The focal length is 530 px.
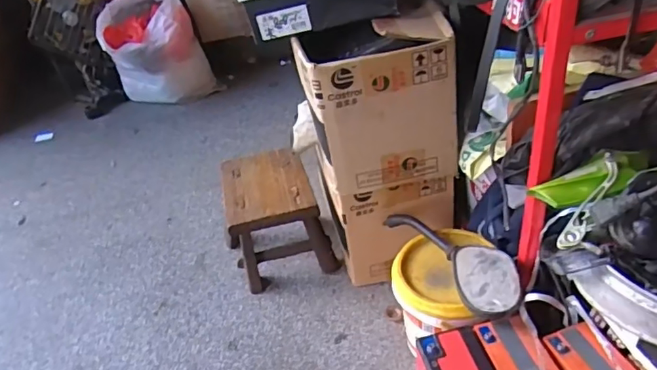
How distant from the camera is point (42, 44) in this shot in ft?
5.27

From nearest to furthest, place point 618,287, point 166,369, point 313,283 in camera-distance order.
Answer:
point 618,287, point 166,369, point 313,283

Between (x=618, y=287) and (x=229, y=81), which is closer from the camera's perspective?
(x=618, y=287)

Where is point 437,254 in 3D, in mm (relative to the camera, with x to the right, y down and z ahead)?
(173, 110, 835)

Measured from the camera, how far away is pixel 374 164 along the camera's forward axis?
832 millimetres

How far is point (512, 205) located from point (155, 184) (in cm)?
97.7

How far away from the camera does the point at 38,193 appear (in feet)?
4.70

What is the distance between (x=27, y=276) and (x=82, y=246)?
0.410ft

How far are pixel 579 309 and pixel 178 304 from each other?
720 millimetres

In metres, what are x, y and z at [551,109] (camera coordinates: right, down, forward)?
(0.259, -0.087, 0.612)

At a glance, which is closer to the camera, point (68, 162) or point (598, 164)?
point (598, 164)

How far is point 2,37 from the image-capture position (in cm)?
176.7

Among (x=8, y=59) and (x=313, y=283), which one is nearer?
(x=313, y=283)

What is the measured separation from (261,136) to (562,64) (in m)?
1.04

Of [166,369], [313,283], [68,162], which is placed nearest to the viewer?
[166,369]

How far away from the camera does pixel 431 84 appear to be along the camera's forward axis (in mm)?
755

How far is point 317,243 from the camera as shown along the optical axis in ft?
3.40

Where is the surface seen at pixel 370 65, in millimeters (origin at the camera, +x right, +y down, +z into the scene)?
(58, -165, 730)

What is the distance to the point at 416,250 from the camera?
850 mm

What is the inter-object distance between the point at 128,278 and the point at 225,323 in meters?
0.28

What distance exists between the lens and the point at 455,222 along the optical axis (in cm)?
98.9

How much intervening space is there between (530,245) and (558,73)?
262 mm

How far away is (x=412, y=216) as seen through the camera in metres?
0.93
